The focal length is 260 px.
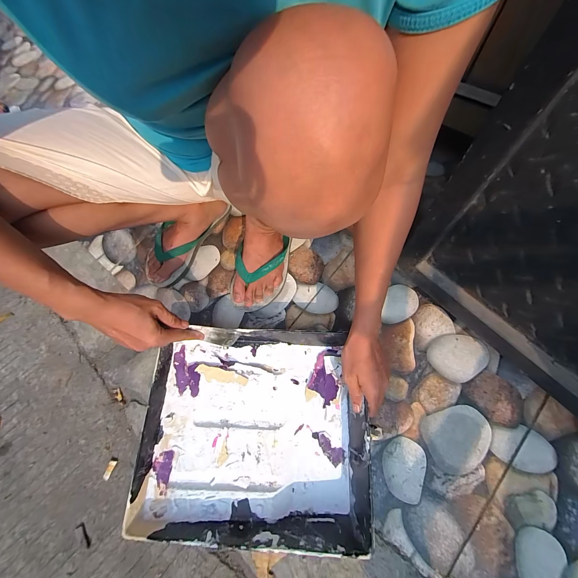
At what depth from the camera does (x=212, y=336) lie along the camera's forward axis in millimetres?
435

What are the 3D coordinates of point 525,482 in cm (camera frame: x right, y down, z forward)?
(35.4, 28.9, 39.0)

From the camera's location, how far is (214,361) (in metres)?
0.461

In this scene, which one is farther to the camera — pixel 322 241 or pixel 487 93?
pixel 322 241

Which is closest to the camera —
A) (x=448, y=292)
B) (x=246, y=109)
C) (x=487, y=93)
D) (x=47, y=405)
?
(x=246, y=109)

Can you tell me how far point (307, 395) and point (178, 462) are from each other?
0.741ft

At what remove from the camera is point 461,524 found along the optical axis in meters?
0.382

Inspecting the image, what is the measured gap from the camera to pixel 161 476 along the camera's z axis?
0.400 metres

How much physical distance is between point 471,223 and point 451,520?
16.89 inches

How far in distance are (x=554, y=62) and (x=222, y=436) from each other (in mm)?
552

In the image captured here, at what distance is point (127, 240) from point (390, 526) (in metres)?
0.739

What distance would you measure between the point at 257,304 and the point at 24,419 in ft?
1.544

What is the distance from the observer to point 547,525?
36.6 cm

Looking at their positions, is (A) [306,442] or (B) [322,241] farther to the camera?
(B) [322,241]

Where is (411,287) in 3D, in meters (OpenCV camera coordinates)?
(0.235, -0.004, 0.502)

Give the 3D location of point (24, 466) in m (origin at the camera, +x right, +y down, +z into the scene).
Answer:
(-0.449, 0.302, 0.442)

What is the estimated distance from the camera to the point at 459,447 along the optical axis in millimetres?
412

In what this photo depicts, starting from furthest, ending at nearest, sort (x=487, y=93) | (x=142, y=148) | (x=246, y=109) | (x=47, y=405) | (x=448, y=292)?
(x=47, y=405), (x=448, y=292), (x=142, y=148), (x=487, y=93), (x=246, y=109)

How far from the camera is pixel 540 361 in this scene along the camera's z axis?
0.361m

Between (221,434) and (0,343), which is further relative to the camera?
(0,343)

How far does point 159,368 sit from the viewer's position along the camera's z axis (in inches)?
17.17

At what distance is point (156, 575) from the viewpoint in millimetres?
387

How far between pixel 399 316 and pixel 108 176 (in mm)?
511
